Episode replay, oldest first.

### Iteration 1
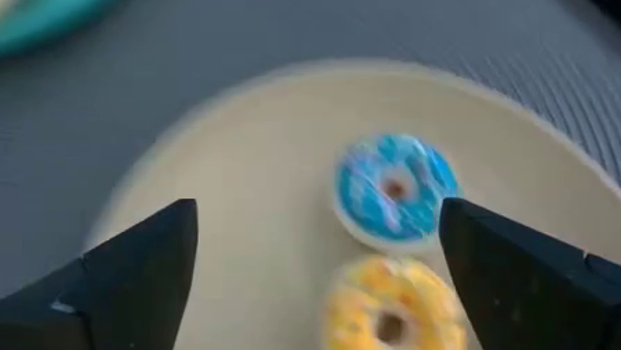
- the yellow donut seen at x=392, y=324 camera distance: 0.16 m

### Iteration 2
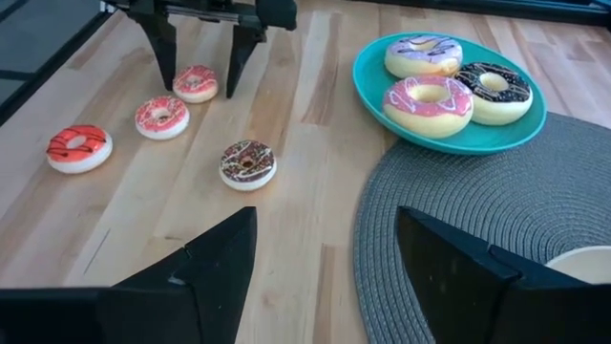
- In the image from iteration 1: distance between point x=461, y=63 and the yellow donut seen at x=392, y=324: 0.14 m
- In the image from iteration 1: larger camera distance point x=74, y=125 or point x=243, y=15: Point x=243, y=15
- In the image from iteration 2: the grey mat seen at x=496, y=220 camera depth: 0.26 m
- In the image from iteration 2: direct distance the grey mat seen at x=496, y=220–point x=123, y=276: 0.30 m
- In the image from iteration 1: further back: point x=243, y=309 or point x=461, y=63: Point x=461, y=63
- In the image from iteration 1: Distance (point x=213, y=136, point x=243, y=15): 0.10 m
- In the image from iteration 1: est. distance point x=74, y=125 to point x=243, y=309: 0.12 m
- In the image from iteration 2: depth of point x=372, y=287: 0.22 m
